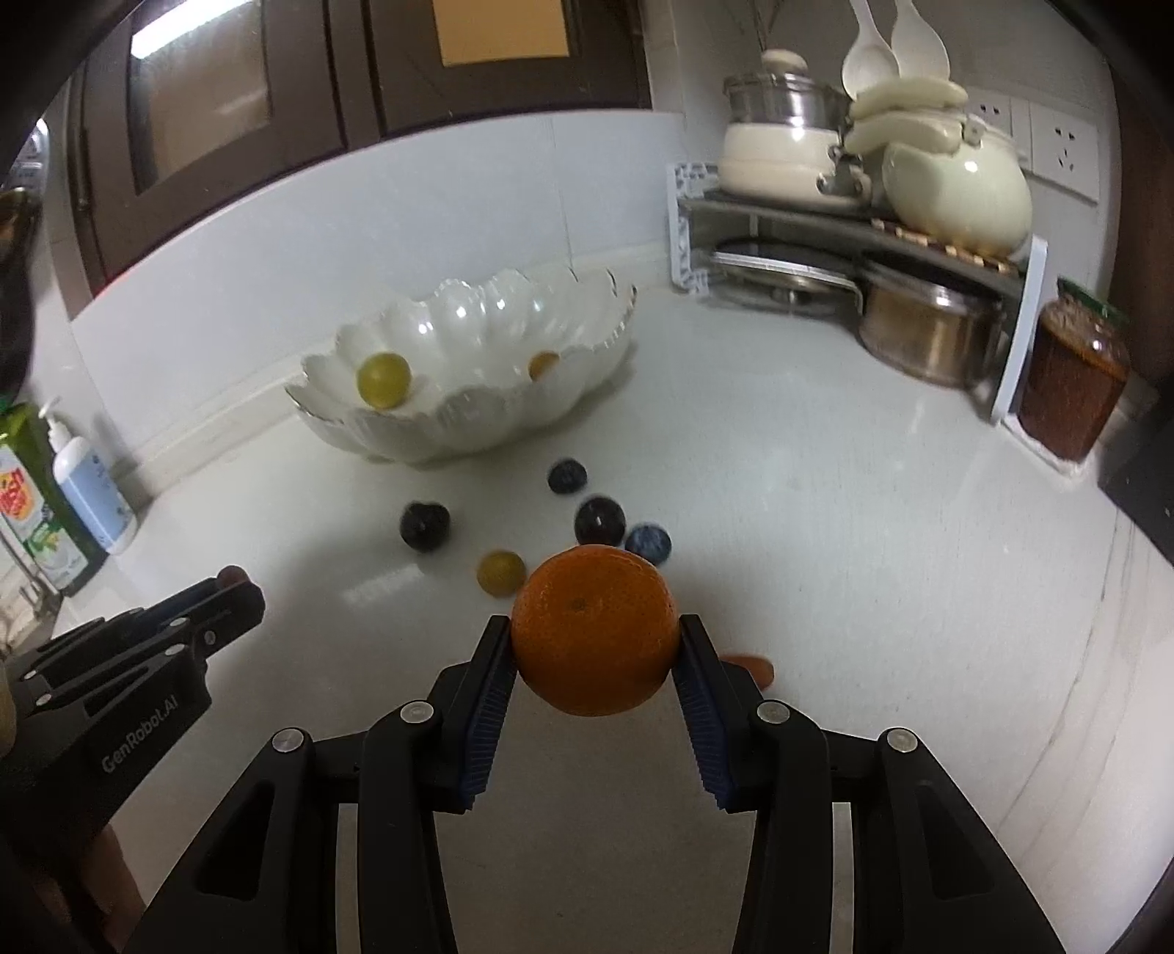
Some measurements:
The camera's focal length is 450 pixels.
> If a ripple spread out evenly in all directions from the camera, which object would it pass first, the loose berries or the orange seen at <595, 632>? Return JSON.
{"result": "the orange"}
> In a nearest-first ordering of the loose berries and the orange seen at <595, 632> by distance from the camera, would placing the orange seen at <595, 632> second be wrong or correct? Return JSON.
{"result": "wrong"}
